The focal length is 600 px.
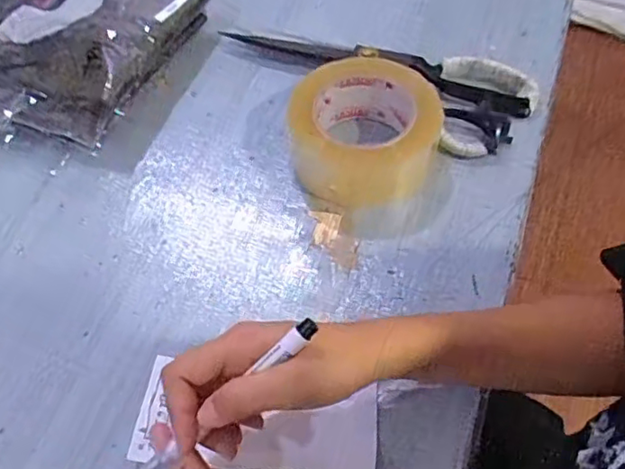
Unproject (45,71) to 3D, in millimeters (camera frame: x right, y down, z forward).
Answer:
(-225, -136, 516)

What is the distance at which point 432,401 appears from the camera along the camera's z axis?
392 millimetres

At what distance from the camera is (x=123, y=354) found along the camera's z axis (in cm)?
42.3

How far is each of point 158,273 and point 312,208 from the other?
0.131m

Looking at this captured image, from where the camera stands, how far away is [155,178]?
509 millimetres

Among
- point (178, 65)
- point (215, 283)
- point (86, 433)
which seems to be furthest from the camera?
point (178, 65)

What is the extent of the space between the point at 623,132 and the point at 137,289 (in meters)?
1.317

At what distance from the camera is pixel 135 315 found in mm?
440

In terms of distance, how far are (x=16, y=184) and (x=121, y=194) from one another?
0.092 meters

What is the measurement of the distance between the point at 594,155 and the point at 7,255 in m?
1.292

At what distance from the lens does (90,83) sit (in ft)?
1.657

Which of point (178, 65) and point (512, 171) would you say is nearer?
point (512, 171)

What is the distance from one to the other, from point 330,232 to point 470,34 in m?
0.403

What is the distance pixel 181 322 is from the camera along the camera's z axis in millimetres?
435

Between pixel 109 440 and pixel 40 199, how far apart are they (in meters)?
0.223

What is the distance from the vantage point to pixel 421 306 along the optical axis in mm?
438

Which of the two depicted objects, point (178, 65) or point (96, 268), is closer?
point (96, 268)

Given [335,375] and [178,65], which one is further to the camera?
[178,65]

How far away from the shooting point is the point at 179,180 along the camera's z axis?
0.511m

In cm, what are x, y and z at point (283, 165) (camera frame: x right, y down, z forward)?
(-2.5, -5.8, 51.4)

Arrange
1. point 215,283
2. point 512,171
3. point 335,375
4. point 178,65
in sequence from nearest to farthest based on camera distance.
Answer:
point 335,375 < point 215,283 < point 512,171 < point 178,65

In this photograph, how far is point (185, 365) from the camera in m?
0.305

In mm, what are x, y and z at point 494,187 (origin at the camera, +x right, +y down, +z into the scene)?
(149, -37, 495)
